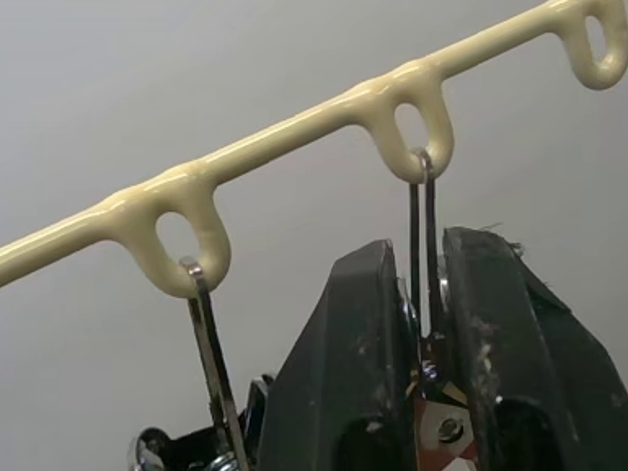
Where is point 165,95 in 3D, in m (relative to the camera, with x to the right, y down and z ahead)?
(-0.166, -0.160, 0.746)

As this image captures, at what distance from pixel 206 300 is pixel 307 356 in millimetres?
51

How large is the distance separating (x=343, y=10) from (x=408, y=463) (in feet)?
2.470

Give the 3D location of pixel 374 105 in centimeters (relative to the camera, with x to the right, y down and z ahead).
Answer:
(1.1, -2.4, 11.5)

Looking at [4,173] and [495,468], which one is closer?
[495,468]

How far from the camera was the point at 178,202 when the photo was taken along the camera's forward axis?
0.377 ft

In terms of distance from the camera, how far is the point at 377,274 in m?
0.094

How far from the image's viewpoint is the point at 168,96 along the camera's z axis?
0.748 metres

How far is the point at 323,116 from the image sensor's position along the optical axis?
0.113 metres

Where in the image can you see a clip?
[420,201]

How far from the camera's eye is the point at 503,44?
12.1 centimetres

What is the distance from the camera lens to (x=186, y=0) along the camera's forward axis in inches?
28.33

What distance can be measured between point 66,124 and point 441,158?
2.251 feet

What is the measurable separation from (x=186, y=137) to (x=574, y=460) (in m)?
0.740

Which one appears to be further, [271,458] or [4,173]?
[4,173]

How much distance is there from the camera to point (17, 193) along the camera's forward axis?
74.0 cm

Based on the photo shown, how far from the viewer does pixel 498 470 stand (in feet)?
0.212
